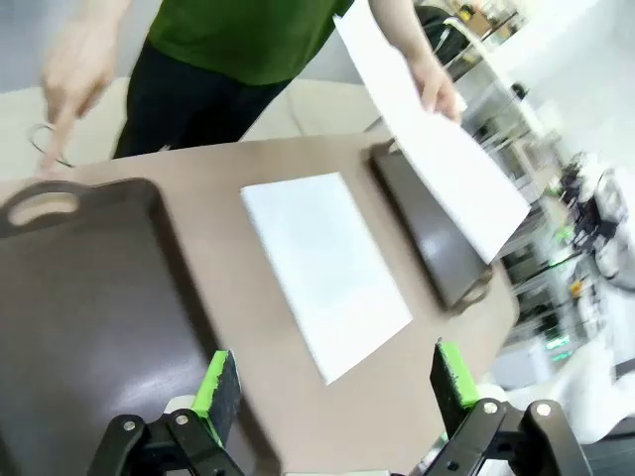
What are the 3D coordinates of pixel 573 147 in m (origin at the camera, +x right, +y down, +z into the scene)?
(3.262, -1.192, 3.600)

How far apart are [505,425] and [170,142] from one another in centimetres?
81.3

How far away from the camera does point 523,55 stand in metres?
2.916

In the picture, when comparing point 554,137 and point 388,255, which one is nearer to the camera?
point 388,255

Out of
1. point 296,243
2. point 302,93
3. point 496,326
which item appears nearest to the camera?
point 296,243

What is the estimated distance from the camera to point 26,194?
0.293m

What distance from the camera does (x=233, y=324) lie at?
1.378ft

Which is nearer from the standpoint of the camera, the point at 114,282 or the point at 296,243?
the point at 114,282

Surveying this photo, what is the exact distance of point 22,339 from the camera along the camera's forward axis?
0.853 feet

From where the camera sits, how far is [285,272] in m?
0.495

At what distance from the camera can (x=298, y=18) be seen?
0.517m

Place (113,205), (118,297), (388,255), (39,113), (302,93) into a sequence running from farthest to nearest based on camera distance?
(302,93) > (39,113) > (388,255) > (113,205) > (118,297)

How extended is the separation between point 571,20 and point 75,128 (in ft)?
13.553

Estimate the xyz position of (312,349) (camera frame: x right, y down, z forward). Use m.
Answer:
(-0.006, 0.146, 0.471)

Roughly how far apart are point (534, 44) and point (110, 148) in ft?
12.442

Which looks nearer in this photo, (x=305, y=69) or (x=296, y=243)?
(x=296, y=243)

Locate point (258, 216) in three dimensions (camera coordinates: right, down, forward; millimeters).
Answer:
(-82, -35, 505)

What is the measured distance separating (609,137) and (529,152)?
2.835 meters

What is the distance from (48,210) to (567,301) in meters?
2.523

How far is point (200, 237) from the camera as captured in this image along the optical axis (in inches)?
17.31

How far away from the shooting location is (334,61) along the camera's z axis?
2.640 metres

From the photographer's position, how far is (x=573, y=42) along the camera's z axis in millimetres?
2781

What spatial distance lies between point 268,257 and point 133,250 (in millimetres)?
184
